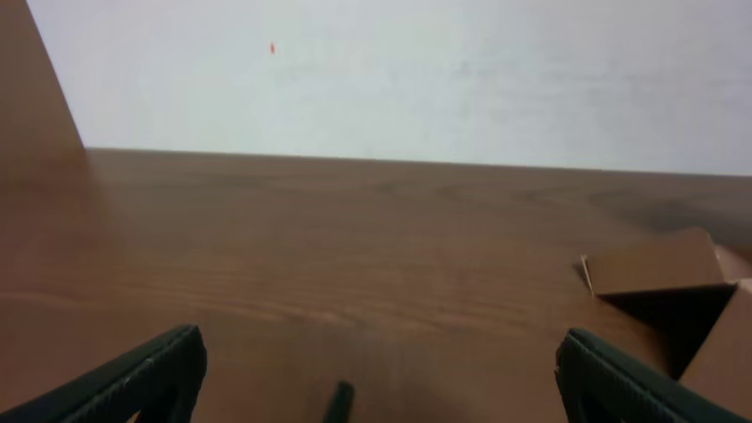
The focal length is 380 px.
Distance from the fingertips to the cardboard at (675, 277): 11.2 inches.
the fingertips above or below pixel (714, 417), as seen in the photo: Above.
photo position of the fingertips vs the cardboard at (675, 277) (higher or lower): Lower.
